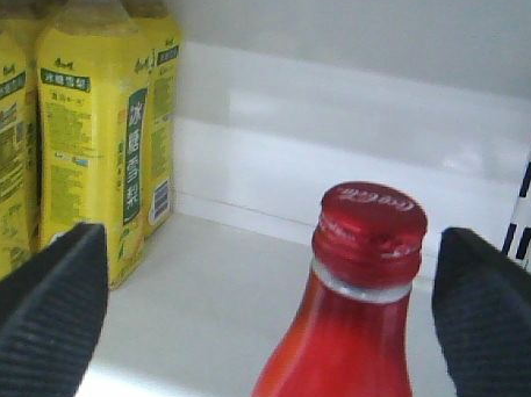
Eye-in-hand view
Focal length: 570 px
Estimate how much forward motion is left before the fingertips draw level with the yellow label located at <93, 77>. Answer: approximately 21.8 cm
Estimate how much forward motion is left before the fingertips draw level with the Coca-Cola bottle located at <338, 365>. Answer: approximately 1.6 cm
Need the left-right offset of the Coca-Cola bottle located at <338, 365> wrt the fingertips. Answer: right by 1.6 cm
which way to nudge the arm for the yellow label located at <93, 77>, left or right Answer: left
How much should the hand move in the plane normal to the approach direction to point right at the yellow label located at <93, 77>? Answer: left by 10.3 cm, down by 2.3 cm
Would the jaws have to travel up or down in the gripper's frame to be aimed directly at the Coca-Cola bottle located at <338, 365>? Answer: down
